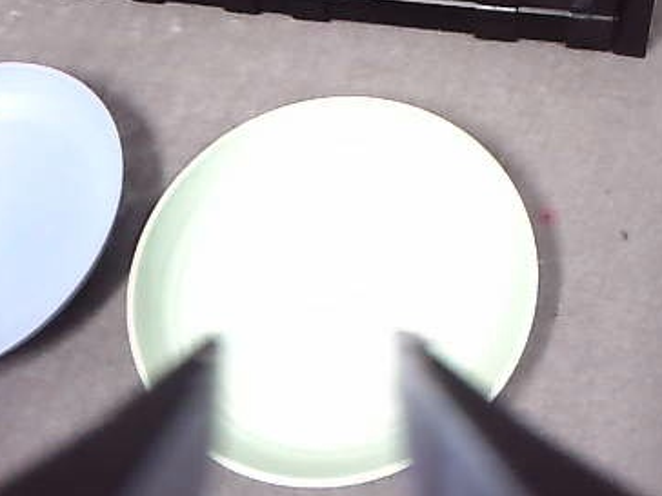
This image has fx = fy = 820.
Find the distance between point x=413, y=102 and point x=204, y=95. I need it in cm. Just the number. -> 12.6
What's the camera depth reading for point x=97, y=238? I need it in cm. Just the number. -> 44.1
Estimate the real-world distance between point x=306, y=157 and point x=97, y=238. I need it in cm. Just the number. -> 12.2
How much distance separates the camera from point x=590, y=102? I need it in cm. Just the number. -> 42.9
